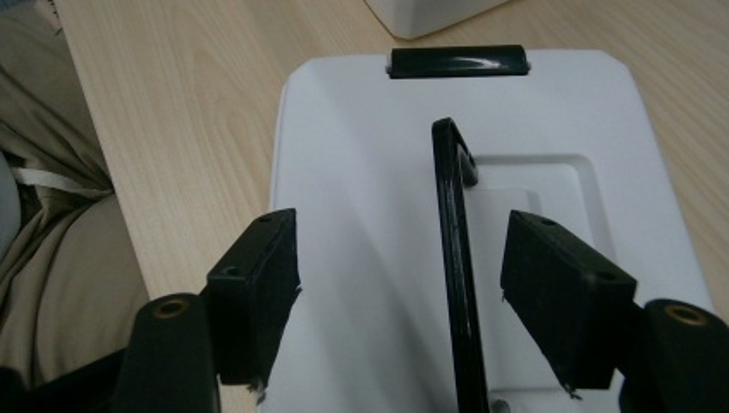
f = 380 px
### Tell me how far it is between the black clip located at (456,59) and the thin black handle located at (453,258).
Around 115 mm

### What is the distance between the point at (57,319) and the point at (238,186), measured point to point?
Around 185 mm

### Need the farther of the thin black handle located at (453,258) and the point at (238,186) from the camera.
The point at (238,186)

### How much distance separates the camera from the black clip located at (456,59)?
Around 188 mm

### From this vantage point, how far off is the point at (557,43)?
Around 226 mm

